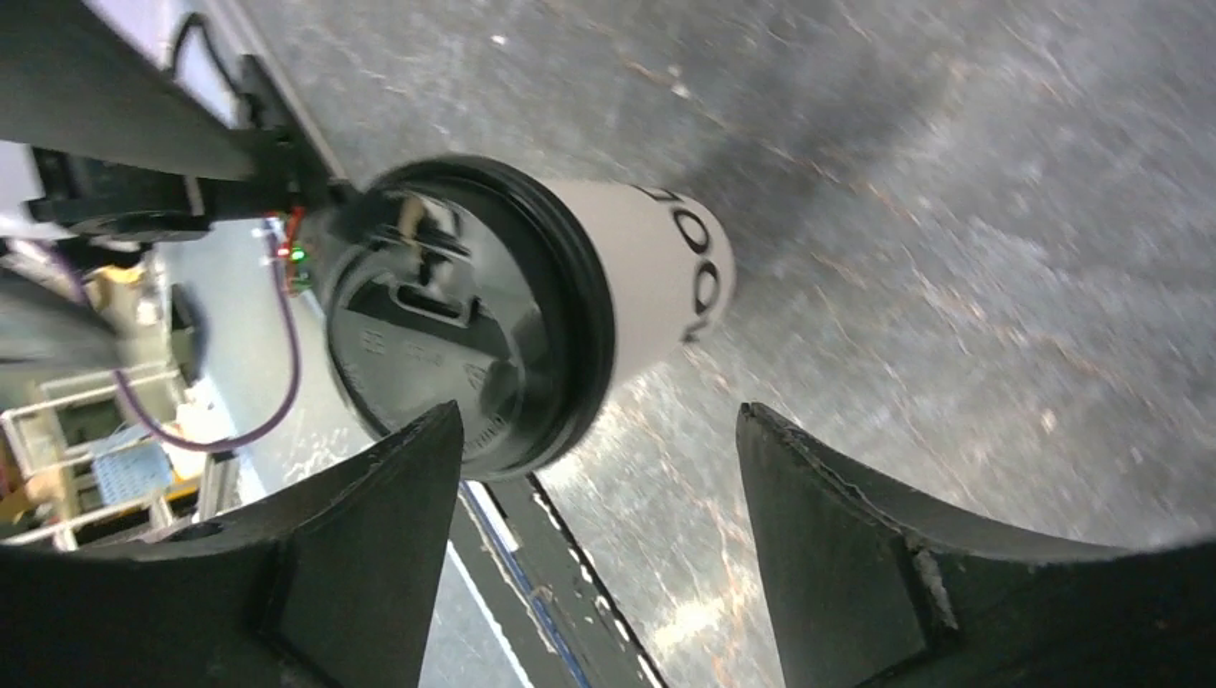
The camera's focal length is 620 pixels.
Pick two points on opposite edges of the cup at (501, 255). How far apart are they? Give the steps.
True size ≈ 7.5 cm
Edges: (447, 158), (593, 420)
Size in pixels = √((593 - 447)² + (420 - 158)²) = 300 px
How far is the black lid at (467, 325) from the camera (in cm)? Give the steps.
True size ≈ 7.7 cm
Edges: (336, 269), (606, 386)
Size in pixels = √((606 - 336)² + (386 - 269)²) = 294 px
Distance from the camera = focal length · true size / size in pixels = 620 · 7.7 / 294 = 16.2 cm
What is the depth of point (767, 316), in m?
0.229
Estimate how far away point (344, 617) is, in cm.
8.1
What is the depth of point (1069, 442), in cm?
17.3
